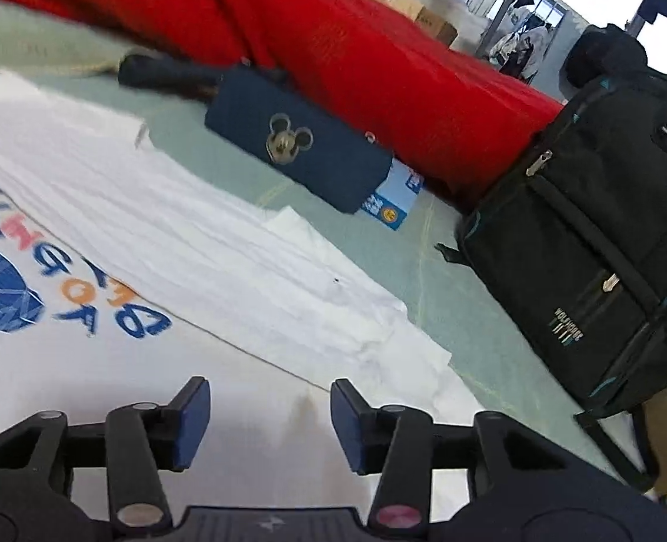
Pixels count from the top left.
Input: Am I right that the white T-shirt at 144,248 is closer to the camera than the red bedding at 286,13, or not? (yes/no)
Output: yes
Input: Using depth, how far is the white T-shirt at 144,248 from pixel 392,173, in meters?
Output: Straight line: 0.379 m.
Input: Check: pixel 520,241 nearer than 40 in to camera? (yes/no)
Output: yes
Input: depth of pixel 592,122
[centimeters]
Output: Maybe 45.1 cm.
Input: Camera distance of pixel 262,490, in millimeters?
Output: It's 157 mm away.
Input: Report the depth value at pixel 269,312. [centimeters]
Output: It's about 23.8 cm away.
